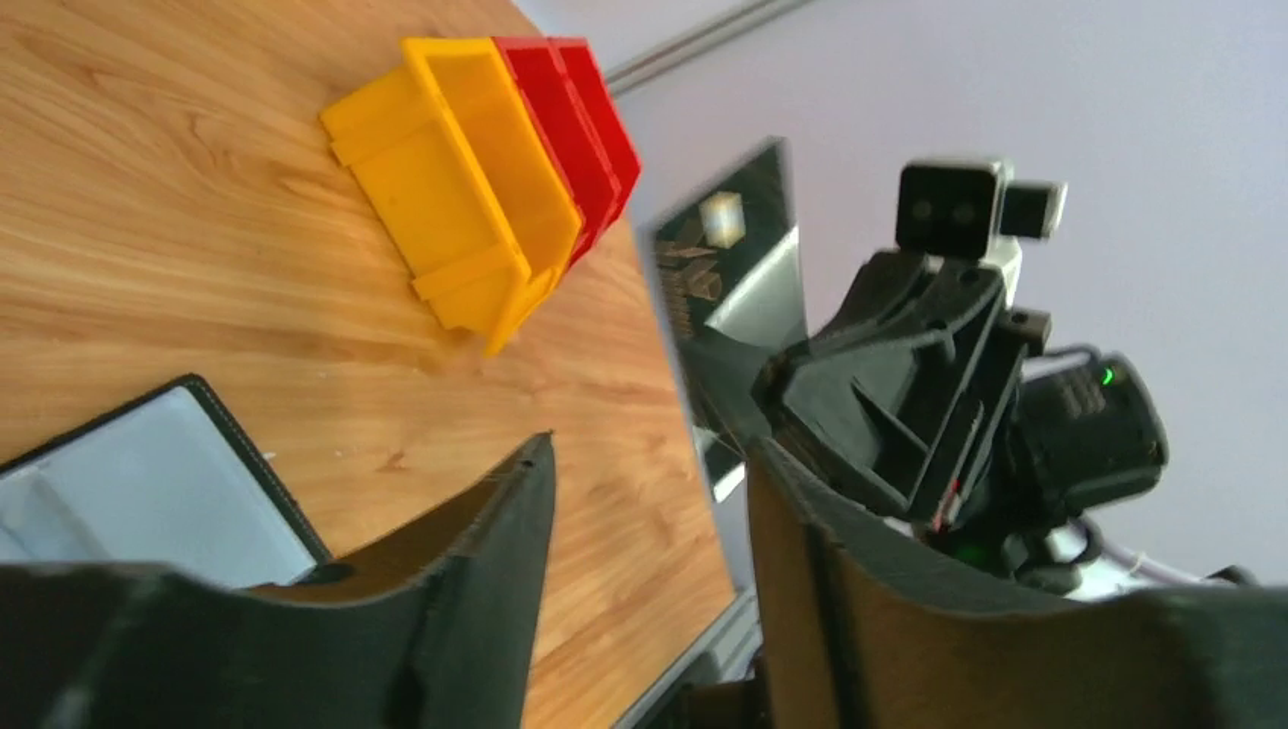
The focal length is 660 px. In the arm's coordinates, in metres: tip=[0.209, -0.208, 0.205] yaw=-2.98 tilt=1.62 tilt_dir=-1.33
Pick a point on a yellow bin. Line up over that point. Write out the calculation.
Yellow bin: pixel (436, 140)
Going straight down, the gripper lands at: (132, 621)
Offset right in the picture ≈ -0.013 m, ignoring height (the point only appears right of the landing spot because of the viewpoint)
Offset up in the picture ≈ 0.255 m
Picture right, in the arm's axes = (cos(yaw), sin(yaw)) = (cos(-2.98), sin(-2.98)) = (-0.987, -0.161)
Picture up, in the arm's axes = (-sin(yaw), cos(yaw)) = (0.161, -0.987)
Move = offset right × picture right + offset up × picture up = -0.013 × (-0.987, -0.161) + 0.255 × (0.161, -0.987) = (0.054, -0.250) m
Target = tip + move = (0.209, -0.208) + (0.054, -0.250) = (0.263, -0.458) m
Distance to move = √(0.054² + (-0.250)²) = 0.256 m
Lined up before the move (within 0.02 m)? 0.256 ≥ 0.02, so no
